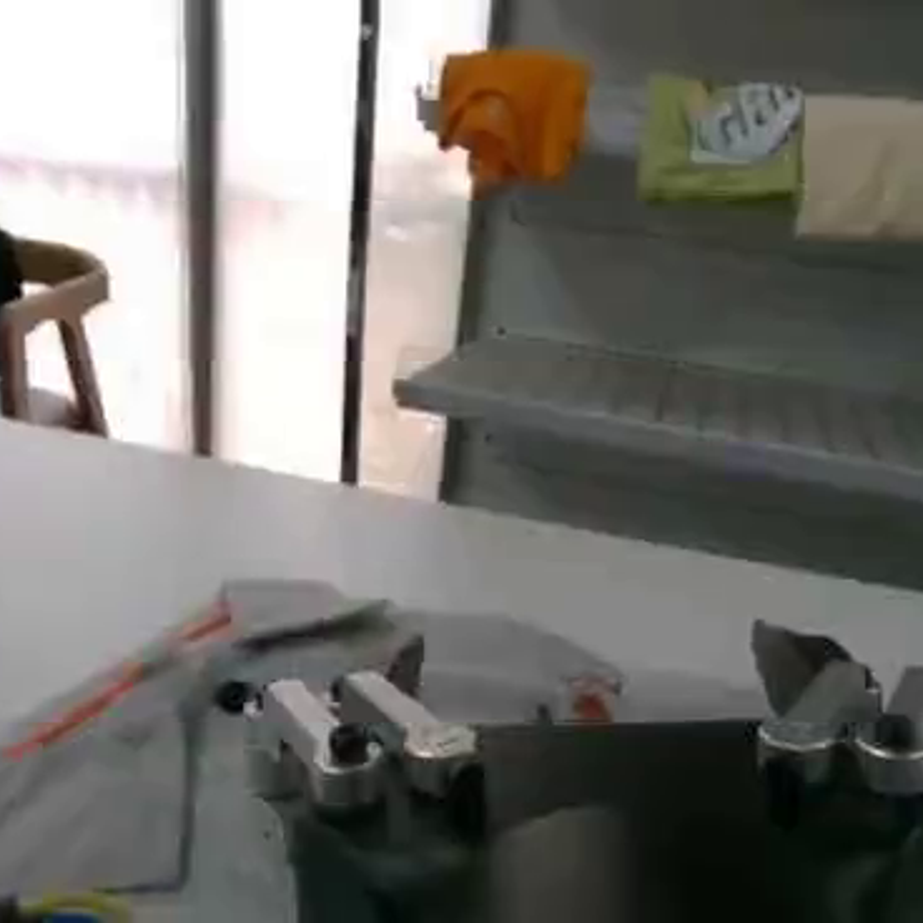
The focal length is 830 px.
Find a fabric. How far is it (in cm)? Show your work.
Pixel: (891, 149)
Opposite edges: (882, 238), (893, 100)
Apparent size = √((893 - 882)² + (238 - 100)²) = 138 px
Real size ≈ 15.5 cm
Distance = focal length × real size / apparent size = 830 × 15.5 / 138 = 93.2 cm
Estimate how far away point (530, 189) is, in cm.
140.6
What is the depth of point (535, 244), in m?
1.44
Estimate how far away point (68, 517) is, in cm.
49.4
